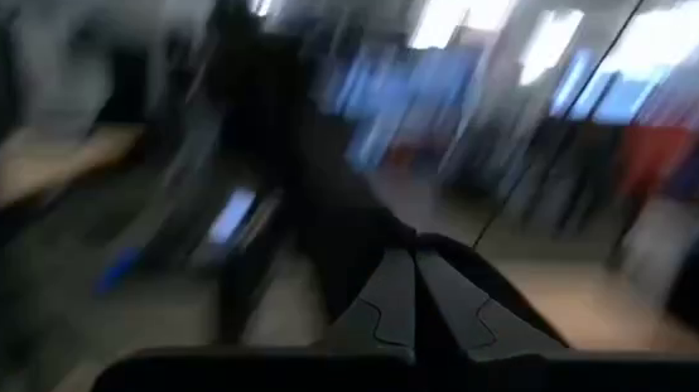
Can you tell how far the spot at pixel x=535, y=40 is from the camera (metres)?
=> 3.07 meters
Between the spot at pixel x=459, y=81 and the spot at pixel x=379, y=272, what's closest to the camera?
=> The spot at pixel x=379, y=272
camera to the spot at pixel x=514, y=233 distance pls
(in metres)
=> 3.55 meters
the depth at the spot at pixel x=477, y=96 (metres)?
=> 3.27 meters
